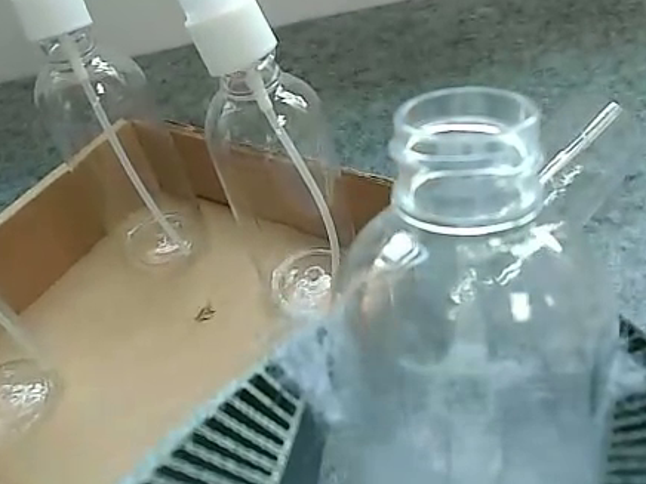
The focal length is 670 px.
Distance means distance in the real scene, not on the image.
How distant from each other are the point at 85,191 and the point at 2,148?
144 mm

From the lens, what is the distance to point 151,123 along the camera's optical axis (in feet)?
0.885

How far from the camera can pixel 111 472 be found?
23.6 cm

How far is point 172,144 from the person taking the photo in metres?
0.287

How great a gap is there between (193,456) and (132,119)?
0.610 ft

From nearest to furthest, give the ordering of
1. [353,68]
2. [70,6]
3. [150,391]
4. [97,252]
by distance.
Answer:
[70,6], [150,391], [97,252], [353,68]

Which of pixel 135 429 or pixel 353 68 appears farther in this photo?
pixel 353 68

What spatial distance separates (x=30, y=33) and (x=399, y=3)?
0.270 metres

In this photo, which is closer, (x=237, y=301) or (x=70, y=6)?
(x=70, y=6)

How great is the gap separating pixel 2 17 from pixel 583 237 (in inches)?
14.39

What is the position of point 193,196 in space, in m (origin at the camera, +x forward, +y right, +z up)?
(0.304, -0.058, 0.021)

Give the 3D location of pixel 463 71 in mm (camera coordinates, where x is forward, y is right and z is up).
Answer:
(374, 79, 97)

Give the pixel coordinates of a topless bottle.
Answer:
[467, 310]

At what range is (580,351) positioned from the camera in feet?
0.339

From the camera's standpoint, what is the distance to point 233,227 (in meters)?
0.313

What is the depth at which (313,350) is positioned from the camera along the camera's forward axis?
4.72 inches

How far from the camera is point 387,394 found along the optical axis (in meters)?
0.112

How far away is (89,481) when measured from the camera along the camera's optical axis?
235 mm
